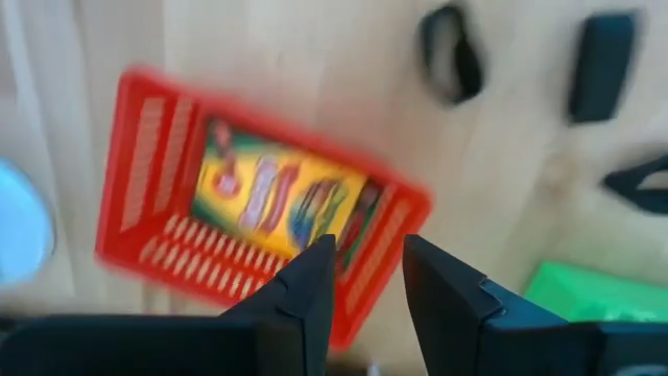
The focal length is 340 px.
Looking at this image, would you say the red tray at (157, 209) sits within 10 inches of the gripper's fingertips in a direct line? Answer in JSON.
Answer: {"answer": true}
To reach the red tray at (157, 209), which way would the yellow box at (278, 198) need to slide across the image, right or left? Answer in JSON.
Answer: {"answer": "left"}
